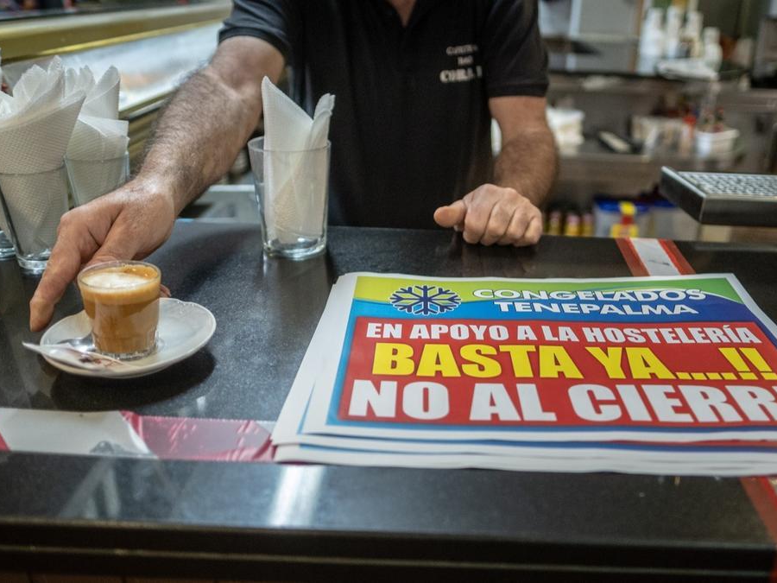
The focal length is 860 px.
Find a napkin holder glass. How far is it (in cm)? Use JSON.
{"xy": [34, 212], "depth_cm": 77.6}
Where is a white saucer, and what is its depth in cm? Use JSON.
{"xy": [169, 333], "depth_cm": 65.1}
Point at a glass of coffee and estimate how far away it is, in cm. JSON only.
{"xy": [122, 307], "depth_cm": 60.3}
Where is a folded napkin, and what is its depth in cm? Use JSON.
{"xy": [34, 151], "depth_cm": 75.4}
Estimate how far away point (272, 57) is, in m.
1.119
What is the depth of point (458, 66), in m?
1.241
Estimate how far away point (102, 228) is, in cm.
71.2
